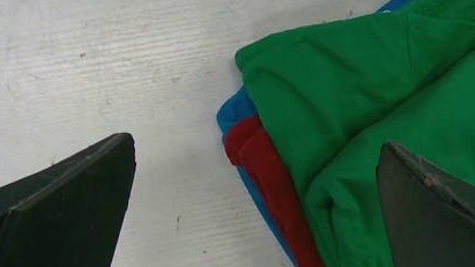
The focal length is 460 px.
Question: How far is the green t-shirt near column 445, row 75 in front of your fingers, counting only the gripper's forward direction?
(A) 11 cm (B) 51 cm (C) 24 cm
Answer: A

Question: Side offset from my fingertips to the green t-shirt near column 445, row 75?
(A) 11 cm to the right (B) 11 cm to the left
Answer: A

